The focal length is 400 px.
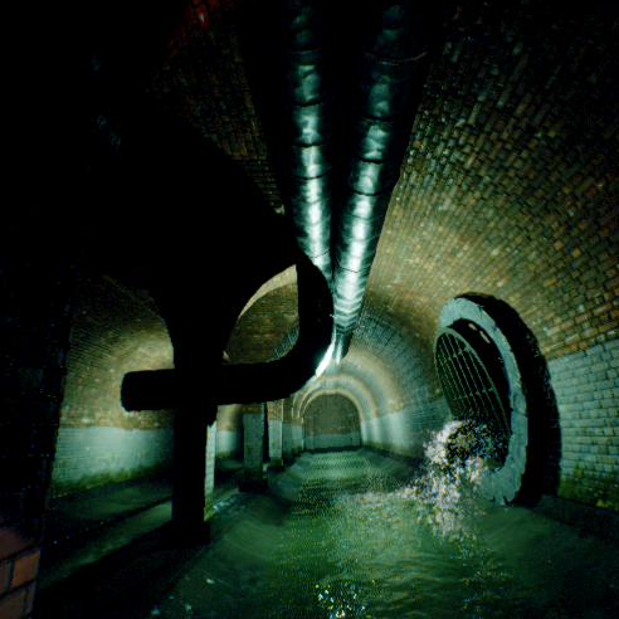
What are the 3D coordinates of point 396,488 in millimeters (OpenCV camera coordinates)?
(2378, 4794, 10836)

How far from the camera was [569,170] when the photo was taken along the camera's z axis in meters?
3.67

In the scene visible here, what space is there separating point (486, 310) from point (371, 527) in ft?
14.8

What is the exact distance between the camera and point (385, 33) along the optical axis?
7.52 ft

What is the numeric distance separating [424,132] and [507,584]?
4.79 meters

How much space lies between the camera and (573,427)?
15.1 ft

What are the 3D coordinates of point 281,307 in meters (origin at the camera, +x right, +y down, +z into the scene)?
(-0.67, -0.07, 10.06)

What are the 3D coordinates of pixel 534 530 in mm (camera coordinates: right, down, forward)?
(2816, 2750, 4913)

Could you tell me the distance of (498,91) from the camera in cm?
356

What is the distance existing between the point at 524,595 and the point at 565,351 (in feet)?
8.45

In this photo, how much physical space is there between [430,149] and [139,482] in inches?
583

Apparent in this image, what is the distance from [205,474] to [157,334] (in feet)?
23.6

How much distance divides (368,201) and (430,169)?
144 cm

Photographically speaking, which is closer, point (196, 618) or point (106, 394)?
point (196, 618)

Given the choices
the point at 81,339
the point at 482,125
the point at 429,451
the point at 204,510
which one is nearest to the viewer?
the point at 482,125

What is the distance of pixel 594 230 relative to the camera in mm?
3750

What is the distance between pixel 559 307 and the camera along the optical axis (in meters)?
4.60

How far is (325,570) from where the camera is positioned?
5356 millimetres

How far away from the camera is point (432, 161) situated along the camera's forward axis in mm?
4762

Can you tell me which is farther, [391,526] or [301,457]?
[301,457]

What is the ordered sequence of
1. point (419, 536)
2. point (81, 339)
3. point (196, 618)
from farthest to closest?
point (81, 339) → point (419, 536) → point (196, 618)

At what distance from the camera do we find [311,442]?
34.0m

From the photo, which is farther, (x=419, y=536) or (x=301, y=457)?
(x=301, y=457)
